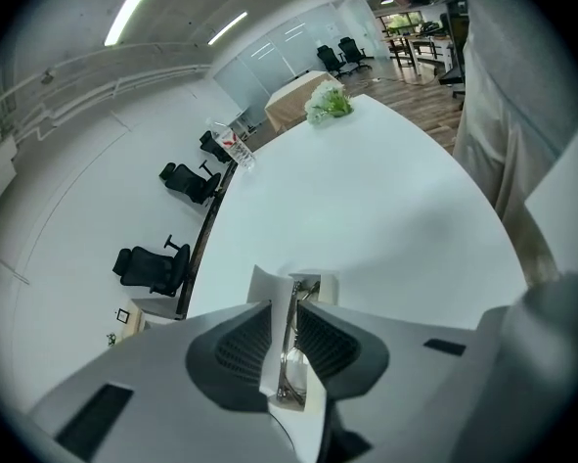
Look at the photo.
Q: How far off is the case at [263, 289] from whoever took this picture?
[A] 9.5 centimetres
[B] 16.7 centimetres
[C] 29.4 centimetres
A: B
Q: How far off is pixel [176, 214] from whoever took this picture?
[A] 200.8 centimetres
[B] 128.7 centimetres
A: A
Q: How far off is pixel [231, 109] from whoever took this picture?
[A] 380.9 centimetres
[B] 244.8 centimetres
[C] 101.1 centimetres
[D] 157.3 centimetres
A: A
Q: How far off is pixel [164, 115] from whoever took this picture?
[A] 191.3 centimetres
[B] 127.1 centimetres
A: A
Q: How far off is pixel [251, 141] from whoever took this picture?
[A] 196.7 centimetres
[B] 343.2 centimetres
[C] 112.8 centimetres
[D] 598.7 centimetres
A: B
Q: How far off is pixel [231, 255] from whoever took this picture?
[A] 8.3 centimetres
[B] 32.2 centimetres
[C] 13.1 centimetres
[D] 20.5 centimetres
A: B
